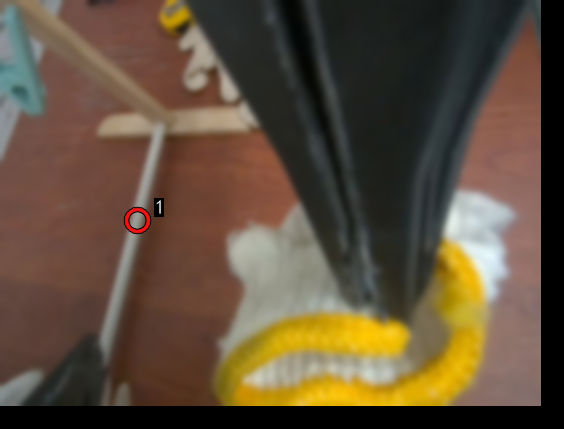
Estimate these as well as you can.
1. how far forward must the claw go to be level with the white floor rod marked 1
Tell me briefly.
The white floor rod marked 1: 0.242 metres.
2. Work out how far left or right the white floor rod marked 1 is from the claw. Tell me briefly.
Probably 0.103 metres to the left.
